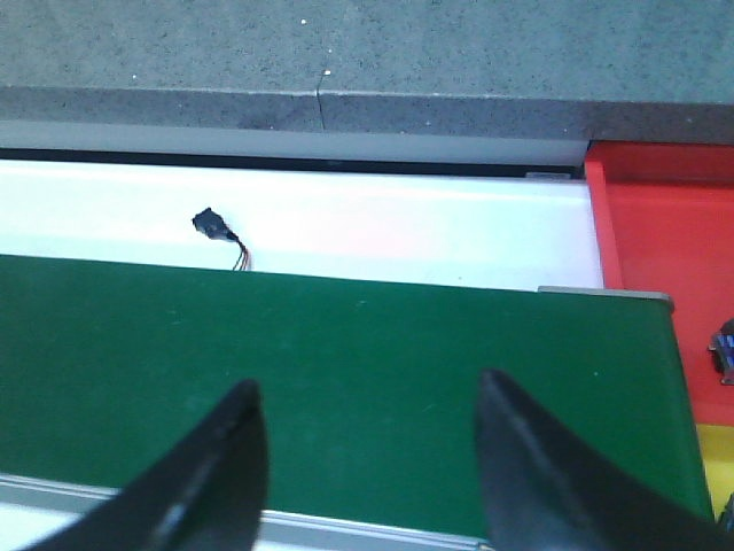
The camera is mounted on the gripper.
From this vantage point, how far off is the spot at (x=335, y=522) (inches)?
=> The camera is 11 in from the spot at (x=335, y=522).
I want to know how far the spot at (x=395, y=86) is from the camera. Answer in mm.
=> 452 mm from the camera.
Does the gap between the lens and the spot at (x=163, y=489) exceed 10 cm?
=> No.
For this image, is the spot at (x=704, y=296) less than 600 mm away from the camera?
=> Yes.
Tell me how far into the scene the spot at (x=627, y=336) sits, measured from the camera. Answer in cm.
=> 33 cm from the camera.
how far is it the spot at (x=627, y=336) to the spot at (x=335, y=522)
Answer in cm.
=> Roughly 19 cm.
